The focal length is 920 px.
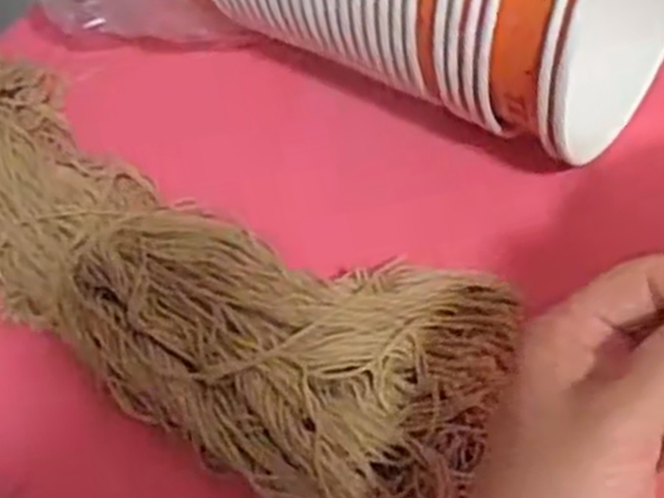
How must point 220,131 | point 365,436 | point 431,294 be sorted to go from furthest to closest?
point 220,131, point 431,294, point 365,436

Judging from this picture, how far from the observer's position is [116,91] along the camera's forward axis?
0.57m

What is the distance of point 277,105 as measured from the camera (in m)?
0.56

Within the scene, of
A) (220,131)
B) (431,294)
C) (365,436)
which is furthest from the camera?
(220,131)

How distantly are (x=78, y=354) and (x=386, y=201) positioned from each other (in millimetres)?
179

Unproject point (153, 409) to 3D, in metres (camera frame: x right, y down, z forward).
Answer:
(-0.080, 0.073, 0.418)

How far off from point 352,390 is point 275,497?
55 millimetres

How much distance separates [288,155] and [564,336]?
0.29 metres

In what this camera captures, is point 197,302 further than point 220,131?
No

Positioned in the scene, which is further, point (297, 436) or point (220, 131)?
point (220, 131)

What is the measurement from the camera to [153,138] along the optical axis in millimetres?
549

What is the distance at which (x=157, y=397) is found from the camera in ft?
1.36

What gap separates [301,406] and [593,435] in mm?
161

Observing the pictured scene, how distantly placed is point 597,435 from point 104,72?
1.394ft

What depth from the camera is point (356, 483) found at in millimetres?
375

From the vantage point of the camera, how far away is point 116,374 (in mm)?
426

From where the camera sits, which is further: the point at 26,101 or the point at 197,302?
the point at 26,101

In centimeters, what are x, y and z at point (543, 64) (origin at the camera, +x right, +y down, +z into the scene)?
(9.4, -8.1, 40.4)

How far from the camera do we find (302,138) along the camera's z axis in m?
0.54

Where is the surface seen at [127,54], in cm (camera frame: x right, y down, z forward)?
(-12.6, -12.0, 59.4)

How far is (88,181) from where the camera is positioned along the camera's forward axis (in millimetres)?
482

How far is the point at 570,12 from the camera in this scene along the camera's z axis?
0.39 meters

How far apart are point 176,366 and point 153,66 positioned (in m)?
0.24
